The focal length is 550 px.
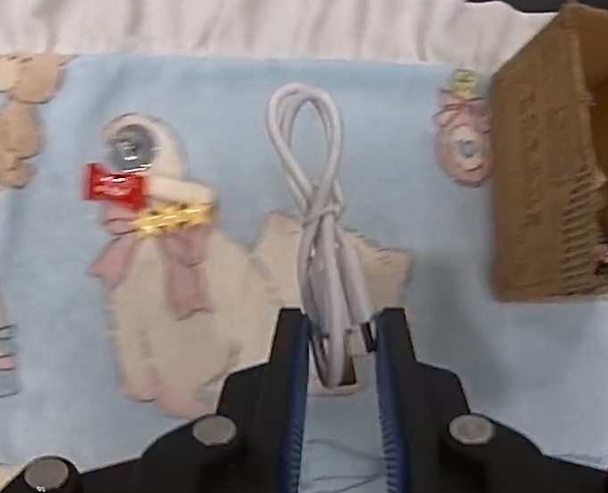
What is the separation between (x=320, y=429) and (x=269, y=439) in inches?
12.68

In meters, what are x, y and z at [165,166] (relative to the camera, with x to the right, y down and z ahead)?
(-0.106, -0.059, 0.407)

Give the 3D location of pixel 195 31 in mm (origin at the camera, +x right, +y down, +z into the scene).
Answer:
(-92, -176, 426)

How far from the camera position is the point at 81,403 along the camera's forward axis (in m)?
0.37

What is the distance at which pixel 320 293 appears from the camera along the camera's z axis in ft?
0.41

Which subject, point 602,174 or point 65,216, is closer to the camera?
point 65,216

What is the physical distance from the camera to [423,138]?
439 mm

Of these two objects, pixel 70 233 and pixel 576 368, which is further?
pixel 576 368

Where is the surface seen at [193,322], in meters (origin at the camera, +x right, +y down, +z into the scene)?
(-0.080, 0.056, 0.391)

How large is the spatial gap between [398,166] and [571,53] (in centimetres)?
16.5

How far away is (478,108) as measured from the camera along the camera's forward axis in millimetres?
449

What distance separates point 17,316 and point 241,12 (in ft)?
0.98

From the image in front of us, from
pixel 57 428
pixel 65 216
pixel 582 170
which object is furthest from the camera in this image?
pixel 65 216

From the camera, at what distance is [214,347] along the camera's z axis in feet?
1.28

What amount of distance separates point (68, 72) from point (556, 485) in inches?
17.20

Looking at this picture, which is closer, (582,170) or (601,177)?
(582,170)

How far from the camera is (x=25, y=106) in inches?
15.44

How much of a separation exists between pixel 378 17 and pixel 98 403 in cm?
38.3

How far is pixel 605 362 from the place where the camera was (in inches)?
16.61

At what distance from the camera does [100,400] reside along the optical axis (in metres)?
0.37

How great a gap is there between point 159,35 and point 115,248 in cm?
17.9

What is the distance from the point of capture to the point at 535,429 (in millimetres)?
406

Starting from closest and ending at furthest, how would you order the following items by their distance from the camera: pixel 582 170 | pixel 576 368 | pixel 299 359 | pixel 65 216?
1. pixel 299 359
2. pixel 582 170
3. pixel 65 216
4. pixel 576 368
